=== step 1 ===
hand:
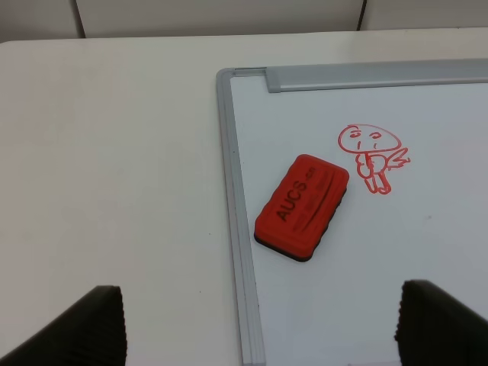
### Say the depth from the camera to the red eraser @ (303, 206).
0.430 m.

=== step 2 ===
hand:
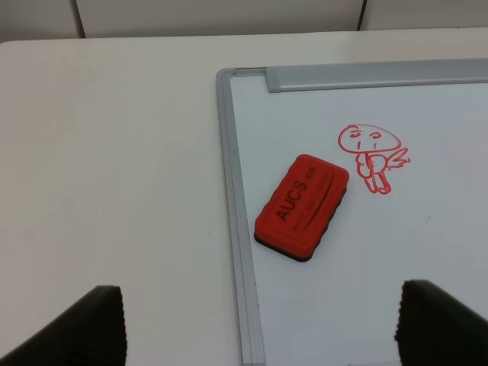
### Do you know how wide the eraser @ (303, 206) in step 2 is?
0.058 m.

